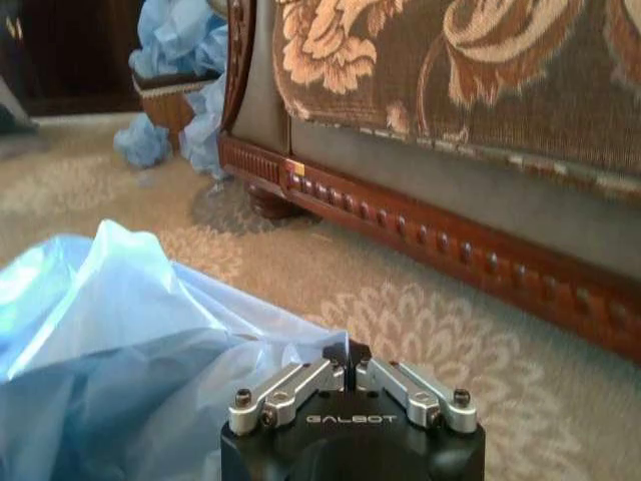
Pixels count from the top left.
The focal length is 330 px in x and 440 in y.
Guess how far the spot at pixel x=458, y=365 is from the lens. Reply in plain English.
The photo places the spot at pixel x=458, y=365 at a depth of 54.0 cm.

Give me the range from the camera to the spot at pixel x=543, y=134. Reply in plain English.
By my estimate, the spot at pixel x=543, y=134 is 35.2 cm from the camera.

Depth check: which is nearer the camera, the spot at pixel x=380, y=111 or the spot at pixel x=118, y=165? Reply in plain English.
Between the spot at pixel x=380, y=111 and the spot at pixel x=118, y=165, the one that comes first in depth is the spot at pixel x=380, y=111.

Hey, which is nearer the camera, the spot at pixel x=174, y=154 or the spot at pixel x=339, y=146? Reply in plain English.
Of the spot at pixel x=174, y=154 and the spot at pixel x=339, y=146, the lower depth value goes to the spot at pixel x=339, y=146.

